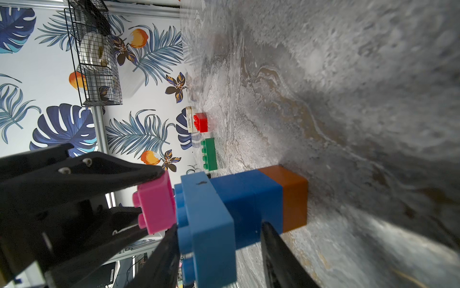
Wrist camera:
Should the gripper go up or down in the onboard camera view so it's aimed squarely at the orange brick @ column 294, row 199? Up in the wrist-cam view.
Is the orange brick @ column 294, row 199 left or right of the gripper, and by how much in m? From here, 0.043 m to the right.
What's the horizontal offset of the red brick @ column 201, row 122 from the tool tip in this view in m? Roughly 0.053 m to the left.
